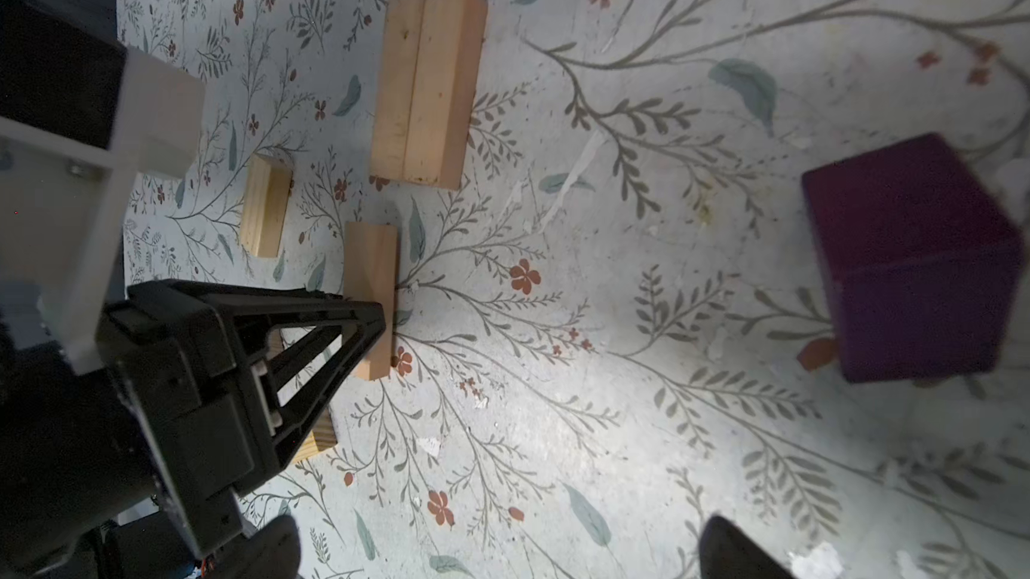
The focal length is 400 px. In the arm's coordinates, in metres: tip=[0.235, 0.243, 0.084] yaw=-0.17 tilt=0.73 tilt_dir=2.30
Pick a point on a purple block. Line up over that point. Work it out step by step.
Purple block: at (916, 256)
Spot straight below the gripper: (607, 441)
Error right in the picture ≈ 0.078 m
Error up in the picture ≈ 0.061 m
Picture right, in the arm's axes = (cos(yaw), sin(yaw)) = (cos(-0.17), sin(-0.17)) = (0.986, -0.169)
Picture up, in the arm's axes = (-sin(yaw), cos(yaw)) = (0.169, 0.986)
Move = error right · picture right + error up · picture up = 0.078 · (0.986, -0.169) + 0.061 · (0.169, 0.986) = (0.087, 0.047) m
New position = tip + move = (0.235, 0.243) + (0.087, 0.047) = (0.322, 0.290) m
Distance to move = √(0.087² + 0.047²) = 0.099 m
Already lined up (within 0.02 m)? 0.099 ≥ 0.02, so no
